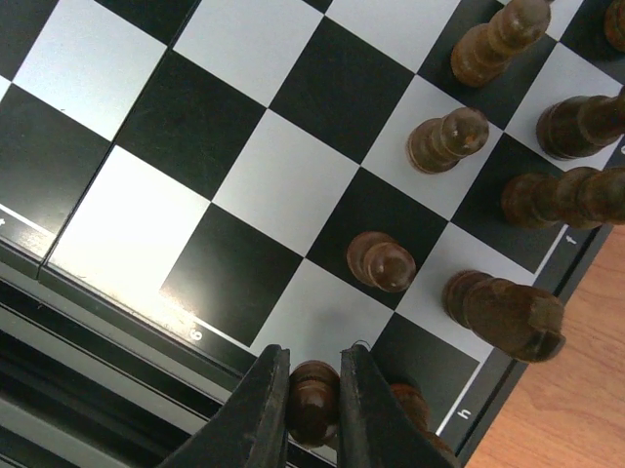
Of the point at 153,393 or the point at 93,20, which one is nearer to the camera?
the point at 93,20

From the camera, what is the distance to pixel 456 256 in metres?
0.115

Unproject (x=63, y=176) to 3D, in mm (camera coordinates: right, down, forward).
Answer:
(-71, -16, 108)

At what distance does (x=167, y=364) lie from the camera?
0.128 metres

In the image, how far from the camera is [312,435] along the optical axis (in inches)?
3.26

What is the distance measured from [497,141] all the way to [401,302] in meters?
0.056

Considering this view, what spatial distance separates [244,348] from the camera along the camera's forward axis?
0.113 m

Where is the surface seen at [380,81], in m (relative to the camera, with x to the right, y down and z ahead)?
(0.020, -0.044, 0.111)

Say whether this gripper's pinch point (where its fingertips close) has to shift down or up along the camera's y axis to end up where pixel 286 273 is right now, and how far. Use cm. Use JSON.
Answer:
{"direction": "up", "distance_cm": 2.2}

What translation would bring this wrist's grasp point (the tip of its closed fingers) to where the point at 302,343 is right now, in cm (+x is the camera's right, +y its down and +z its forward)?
(-0.4, -0.1, 1.9)

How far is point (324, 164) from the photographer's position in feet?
0.366

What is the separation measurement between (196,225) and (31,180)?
0.048 m

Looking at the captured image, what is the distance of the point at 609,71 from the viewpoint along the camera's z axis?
0.115m

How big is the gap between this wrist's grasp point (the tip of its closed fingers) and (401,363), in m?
0.033

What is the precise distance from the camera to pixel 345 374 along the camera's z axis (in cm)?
7.7

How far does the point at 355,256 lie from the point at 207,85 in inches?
2.54

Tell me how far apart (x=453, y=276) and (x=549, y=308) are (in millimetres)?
36

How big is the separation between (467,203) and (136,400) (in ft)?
0.408

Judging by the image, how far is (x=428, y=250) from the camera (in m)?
0.114

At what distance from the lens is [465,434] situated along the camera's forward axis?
118mm

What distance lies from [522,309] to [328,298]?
0.052m

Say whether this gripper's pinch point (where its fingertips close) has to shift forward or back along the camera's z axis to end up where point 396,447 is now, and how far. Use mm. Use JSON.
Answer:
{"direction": "back", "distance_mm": 43}

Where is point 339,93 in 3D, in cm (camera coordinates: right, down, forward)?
(0.8, -4.1, 11.1)
